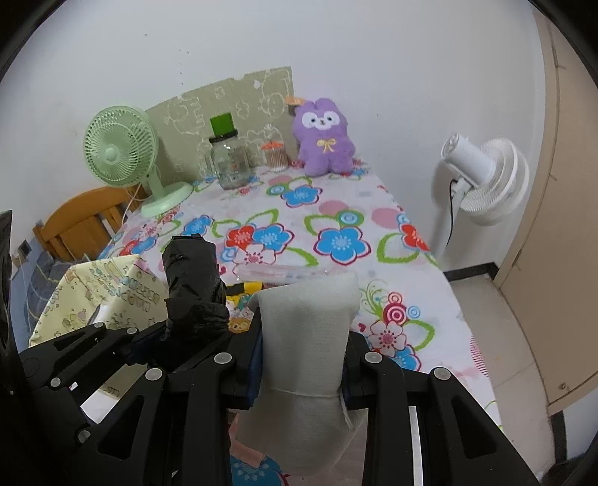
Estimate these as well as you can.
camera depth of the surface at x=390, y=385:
6 cm
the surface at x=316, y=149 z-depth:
49 cm
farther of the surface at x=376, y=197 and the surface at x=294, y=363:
the surface at x=376, y=197
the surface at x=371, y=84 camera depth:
48 cm
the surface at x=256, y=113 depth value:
54 cm
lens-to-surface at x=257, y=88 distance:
49 cm
